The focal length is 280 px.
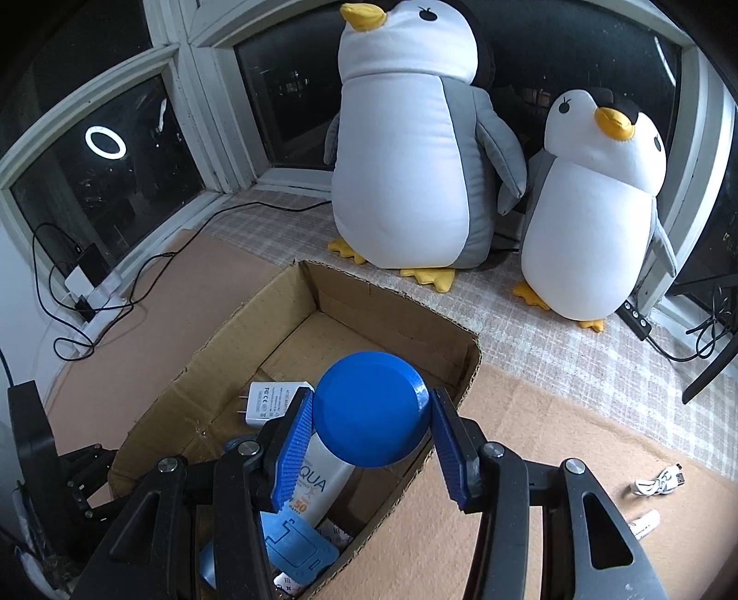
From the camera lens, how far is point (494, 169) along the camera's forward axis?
21.1 cm

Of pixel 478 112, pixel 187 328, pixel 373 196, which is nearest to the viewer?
pixel 478 112

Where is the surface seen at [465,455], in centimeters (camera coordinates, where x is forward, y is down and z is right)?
(7.2, 3.9, 2.7)

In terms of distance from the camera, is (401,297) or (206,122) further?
(206,122)

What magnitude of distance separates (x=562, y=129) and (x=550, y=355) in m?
0.189

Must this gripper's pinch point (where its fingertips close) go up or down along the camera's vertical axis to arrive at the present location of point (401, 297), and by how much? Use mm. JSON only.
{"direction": "up", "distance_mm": 52}

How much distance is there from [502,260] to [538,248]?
0.091 m

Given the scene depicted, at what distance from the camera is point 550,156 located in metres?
0.162

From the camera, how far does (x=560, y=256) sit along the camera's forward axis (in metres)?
0.187

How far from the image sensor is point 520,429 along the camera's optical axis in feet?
0.601

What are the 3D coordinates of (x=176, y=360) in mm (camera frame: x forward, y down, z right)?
(265, 45, -220)

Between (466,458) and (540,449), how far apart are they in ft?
0.499

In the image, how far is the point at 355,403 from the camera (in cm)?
11.0

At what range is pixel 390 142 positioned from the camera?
0.192 meters

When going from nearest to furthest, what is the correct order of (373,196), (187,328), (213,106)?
(373,196)
(187,328)
(213,106)

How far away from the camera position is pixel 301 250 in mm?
347

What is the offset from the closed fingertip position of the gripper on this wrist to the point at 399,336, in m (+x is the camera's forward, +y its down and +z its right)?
(0.089, -0.025, 0.020)

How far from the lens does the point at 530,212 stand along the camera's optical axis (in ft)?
0.677

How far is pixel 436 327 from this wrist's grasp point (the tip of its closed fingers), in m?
0.075

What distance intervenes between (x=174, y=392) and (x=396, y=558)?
20.0 centimetres

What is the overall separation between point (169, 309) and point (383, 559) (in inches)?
14.96

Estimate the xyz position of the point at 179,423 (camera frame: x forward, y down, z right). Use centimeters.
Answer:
(18.5, 8.4, -15.8)

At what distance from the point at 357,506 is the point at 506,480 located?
0.141 meters

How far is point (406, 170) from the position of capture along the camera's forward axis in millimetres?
202

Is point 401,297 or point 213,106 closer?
point 401,297

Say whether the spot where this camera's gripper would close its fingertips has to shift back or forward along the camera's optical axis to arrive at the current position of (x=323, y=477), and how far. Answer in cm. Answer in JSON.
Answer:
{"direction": "forward", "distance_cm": 3.2}
